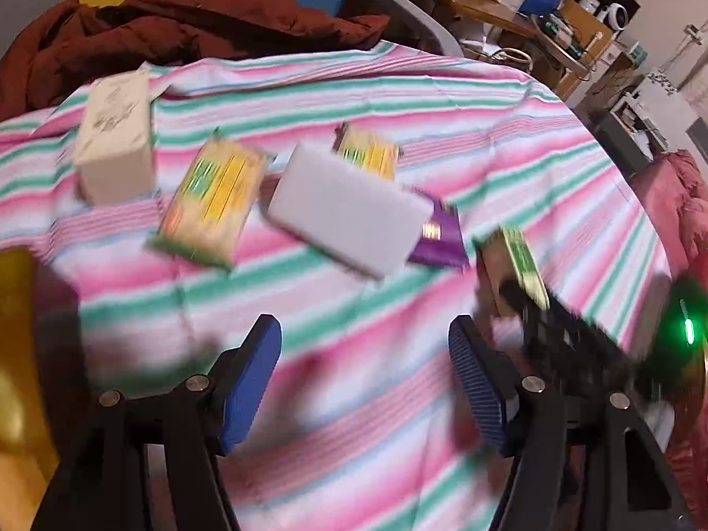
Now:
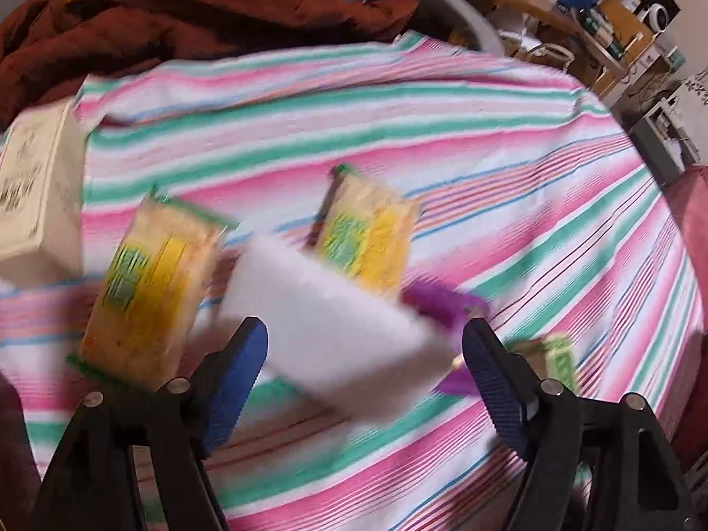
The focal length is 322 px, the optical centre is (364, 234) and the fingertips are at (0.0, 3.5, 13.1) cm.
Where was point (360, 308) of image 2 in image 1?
[376, 185]
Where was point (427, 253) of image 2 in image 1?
[408, 178]
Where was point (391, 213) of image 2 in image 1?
[381, 147]
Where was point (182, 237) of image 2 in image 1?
[241, 157]
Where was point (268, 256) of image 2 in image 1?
[311, 152]
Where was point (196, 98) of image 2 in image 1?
[235, 80]
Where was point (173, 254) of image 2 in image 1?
[236, 166]
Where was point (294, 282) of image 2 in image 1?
[328, 166]
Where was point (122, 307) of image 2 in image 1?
[200, 195]
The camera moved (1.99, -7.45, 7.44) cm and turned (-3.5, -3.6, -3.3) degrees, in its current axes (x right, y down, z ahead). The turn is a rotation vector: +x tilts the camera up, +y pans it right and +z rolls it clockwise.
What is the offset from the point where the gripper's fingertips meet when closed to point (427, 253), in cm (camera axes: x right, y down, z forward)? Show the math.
In image 1: (408, 178)
Lens distortion: small
With the camera's turn undone = (408, 178) rotated by (3.5, 3.6, 3.3) degrees = (433, 160)
Parallax in y = 160 - 253 = -93 px
Pixels from centre = 160 - 234 = -74 px
Depth = (focal length * move down - pixels from centre * move ahead) / parallax = (322 * (-7.45) - (-74) * 7.44) / (-93) = (-2398.9 - (-550.56)) / (-93) = -1848.34 / (-93) = 19.9 cm
Right of the camera = (x - centre x) * depth / focal length = (427 - 364) * 19.9 / 322 = 3.9 cm
Down from the camera = (y - centre y) * depth / focal length = (253 - 234) * 19.9 / 322 = 1.2 cm
From the fingertips = (right, down, depth) - fingertips = (3.9, 1.2, 19.9) - (0.0, 3.5, 13.1) = (3.9, -2.3, 6.8) cm
Would the fingertips close on that exact spot? no
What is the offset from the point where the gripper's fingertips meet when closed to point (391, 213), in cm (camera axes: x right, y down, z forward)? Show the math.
In image 1: (381, 147)
Lens distortion: small
With the camera's turn undone = (381, 147) rotated by (3.5, 3.6, 3.3) degrees = (408, 127)
Parallax in y = 127 - 213 = -86 px
Pixels from centre = 127 - 234 = -107 px
Depth = (focal length * move down - pixels from centre * move ahead) / parallax = (322 * (-7.45) - (-107) * 7.44) / (-86) = (-2398.9 - (-796.08)) / (-86) = -1602.82 / (-86) = 18.6 cm
Right of the camera = (x - centre x) * depth / focal length = (391 - 364) * 18.6 / 322 = 1.6 cm
Down from the camera = (y - centre y) * depth / focal length = (213 - 234) * 18.6 / 322 = -1.2 cm
From the fingertips = (right, down, depth) - fingertips = (1.6, -1.2, 18.6) - (0.0, 3.5, 13.1) = (1.6, -4.7, 5.5) cm
Would the fingertips close on that exact spot? no
